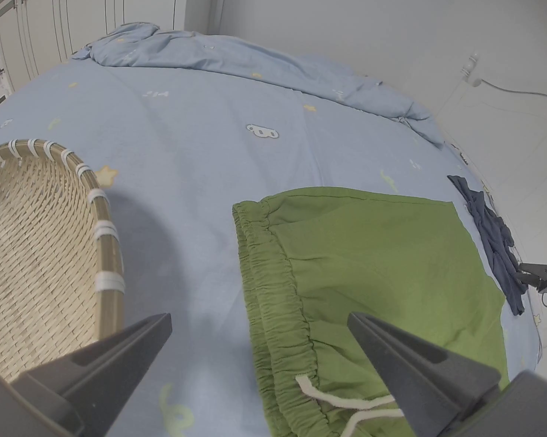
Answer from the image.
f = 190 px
Query: So how far away from us is the spot at (243, 209) in this picture? Report lengths in cm.
Result: 16.5cm.
Query: distance the spot at (214, 383) and the spot at (199, 254)
Report lengths in cm.
Result: 10.0cm.
Query: Next: the spot at (214, 383) or the spot at (199, 254), which is closer to the camera?
Result: The spot at (214, 383).
Query: How far is the spot at (263, 281) from me, looking through this camera? Report lengths in cm.
Result: 13.2cm.
Query: Estimate the true distance between the spot at (263, 281) and the spot at (232, 397). Report lengths in cm.
Result: 8.8cm.
Query: Looking at this photo, what's the depth of the spot at (272, 390)? Report lengths in cm.
Result: 9.5cm.
